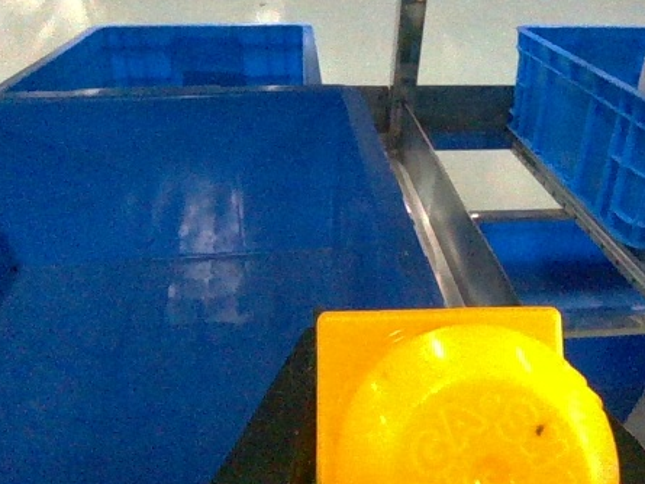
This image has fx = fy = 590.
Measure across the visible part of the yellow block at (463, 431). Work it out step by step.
Actual size ≈ 3.3 cm
Endpoints: (319, 431), (610, 431)
Size in pixels = 610 - 319 = 291 px
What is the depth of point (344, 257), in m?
0.502
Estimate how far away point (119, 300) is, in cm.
52.1
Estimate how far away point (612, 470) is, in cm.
6.3
